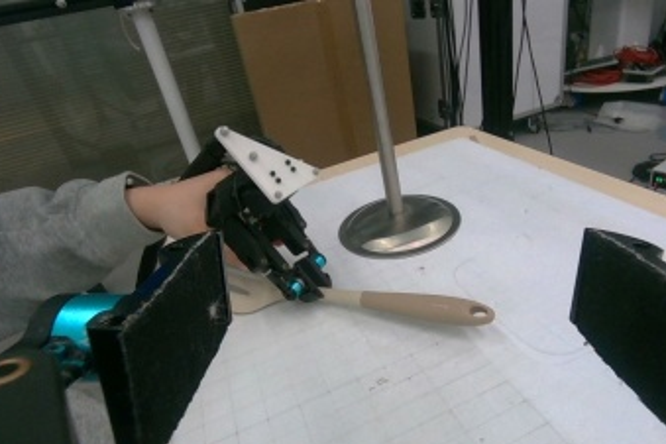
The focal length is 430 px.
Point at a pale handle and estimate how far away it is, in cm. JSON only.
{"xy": [437, 309], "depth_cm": 34.3}
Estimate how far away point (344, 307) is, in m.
0.406
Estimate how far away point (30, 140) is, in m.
2.619
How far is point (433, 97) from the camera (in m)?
2.465
